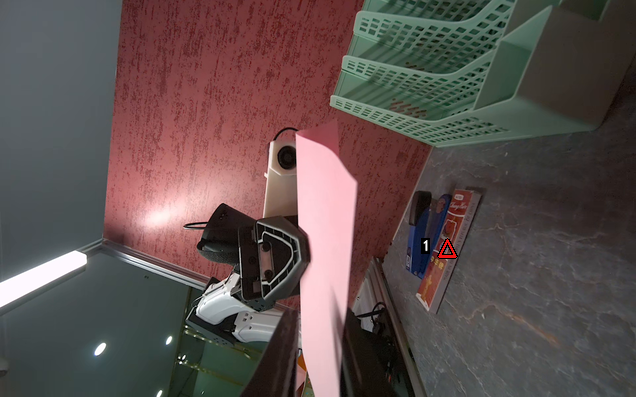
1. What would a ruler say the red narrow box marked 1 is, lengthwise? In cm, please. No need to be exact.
19 centimetres
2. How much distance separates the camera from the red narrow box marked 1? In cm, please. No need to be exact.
36 centimetres
